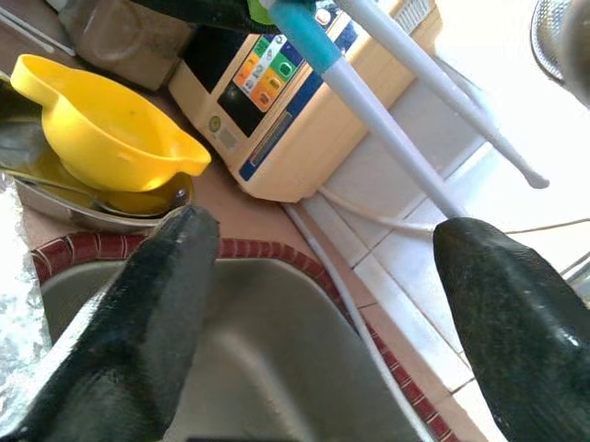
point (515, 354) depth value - 2.6 inches.
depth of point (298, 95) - 14.9 inches.
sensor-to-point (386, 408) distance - 14.5 inches.
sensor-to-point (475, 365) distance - 3.1 inches.
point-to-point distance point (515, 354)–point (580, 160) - 16.8 inches.
